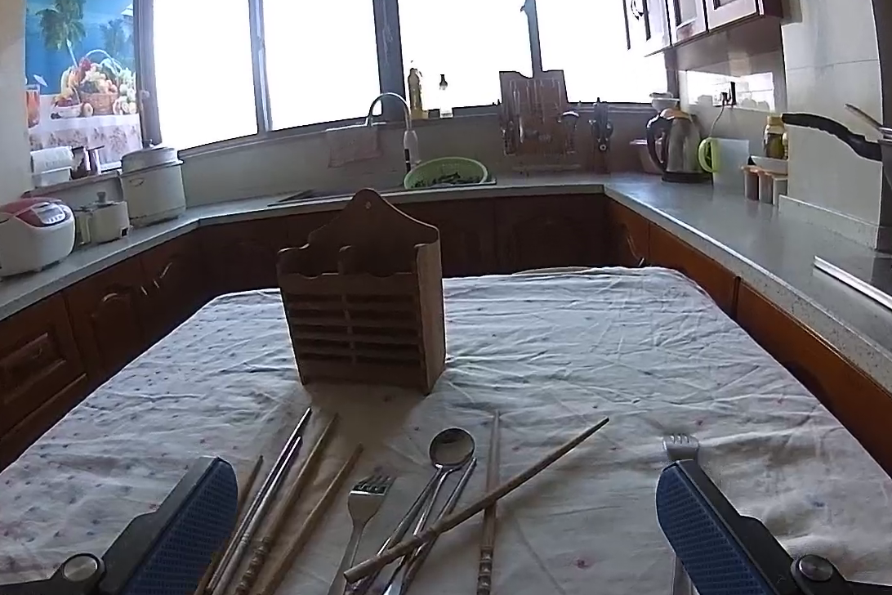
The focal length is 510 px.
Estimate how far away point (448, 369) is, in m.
0.521
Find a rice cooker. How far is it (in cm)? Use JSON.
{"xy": [149, 172], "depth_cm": 168.2}
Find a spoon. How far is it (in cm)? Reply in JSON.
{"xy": [454, 445], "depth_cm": 37.1}
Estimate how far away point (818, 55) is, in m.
0.709
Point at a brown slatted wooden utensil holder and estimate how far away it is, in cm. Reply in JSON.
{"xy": [363, 287], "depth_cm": 45.7}
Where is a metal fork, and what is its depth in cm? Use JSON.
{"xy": [367, 497], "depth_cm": 33.3}
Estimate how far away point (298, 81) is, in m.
2.233
